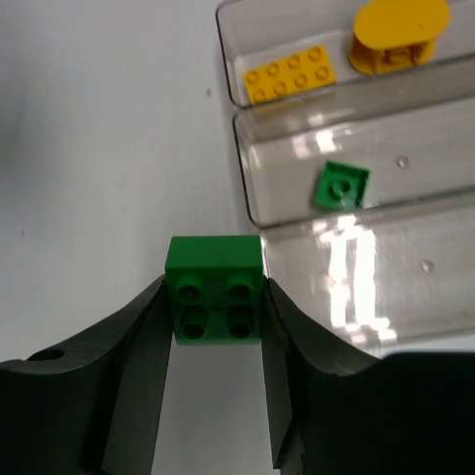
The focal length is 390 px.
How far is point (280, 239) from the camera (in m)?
0.29
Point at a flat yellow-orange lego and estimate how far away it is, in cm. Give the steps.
Location: (290, 71)
Opposite edges: (245, 87), (329, 63)
Size in pixels = √((329 − 245)² + (87 − 63)²) = 87 px
True size ≈ 6.3 cm
Distance from the camera = focal length × true size ÷ size in pixels = 390 × 6.3 ÷ 87 = 28.2 cm
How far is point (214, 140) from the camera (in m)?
0.31
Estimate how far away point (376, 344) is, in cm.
27.5
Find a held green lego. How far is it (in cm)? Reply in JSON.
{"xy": [214, 268], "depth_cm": 12.6}
